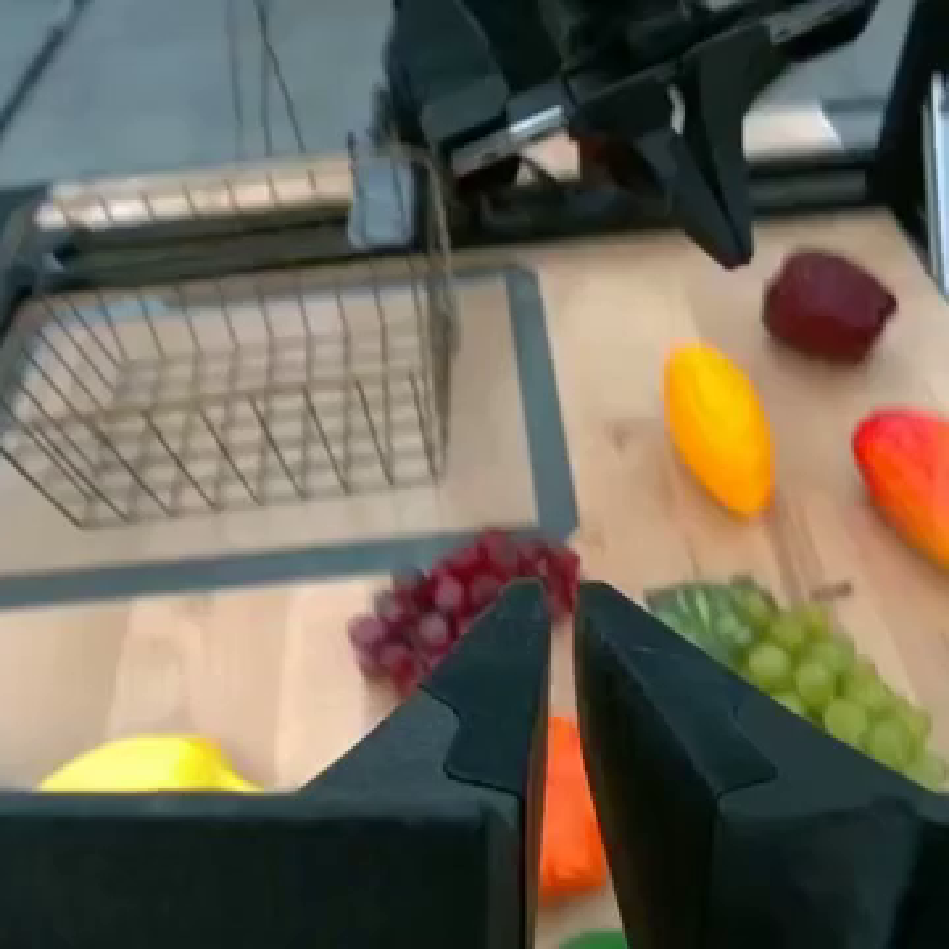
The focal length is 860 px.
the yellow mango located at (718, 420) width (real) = 5.2 cm
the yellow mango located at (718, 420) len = 10.8 cm
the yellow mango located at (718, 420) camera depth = 49.2 cm
